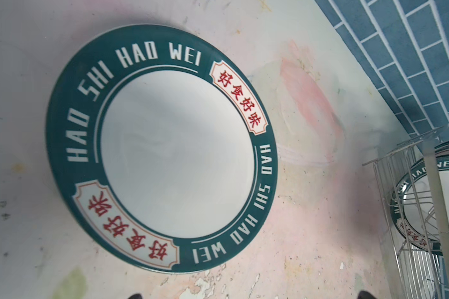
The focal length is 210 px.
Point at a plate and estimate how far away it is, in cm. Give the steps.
Location: (162, 142)
Opposite edges: (63, 198), (260, 99)
Span in the image = sqrt((260 - 63)**2 + (198 - 99)**2) = 220 px
Physical span ~ 17.8 cm
Depth = focal length * physical span / span in the image = 210 * 17.8 / 220 = 17.0 cm
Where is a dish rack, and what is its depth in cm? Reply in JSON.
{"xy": [425, 281], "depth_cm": 58.5}
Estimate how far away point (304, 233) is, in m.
0.284
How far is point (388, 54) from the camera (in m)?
0.476
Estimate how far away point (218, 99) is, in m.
0.208
